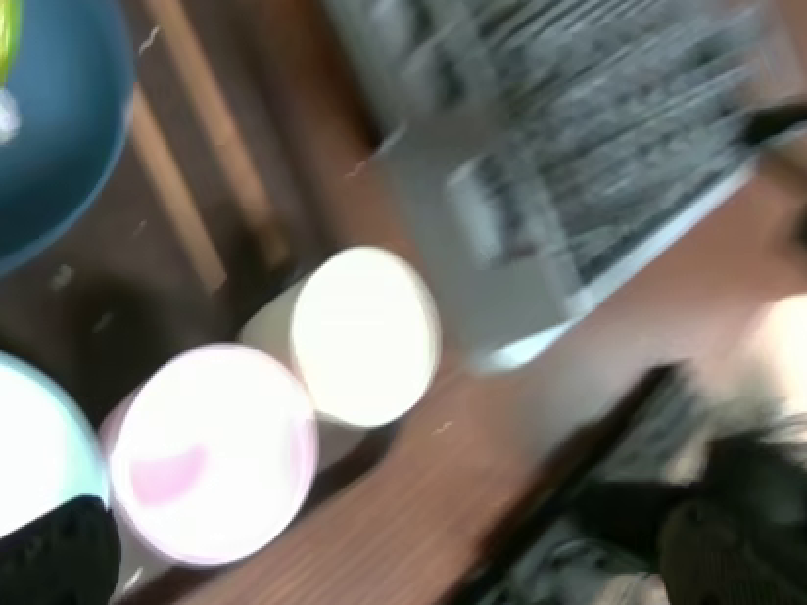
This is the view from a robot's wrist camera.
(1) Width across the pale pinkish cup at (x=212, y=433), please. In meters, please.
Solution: 0.083 m
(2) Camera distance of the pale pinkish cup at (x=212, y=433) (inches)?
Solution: 9.6 in
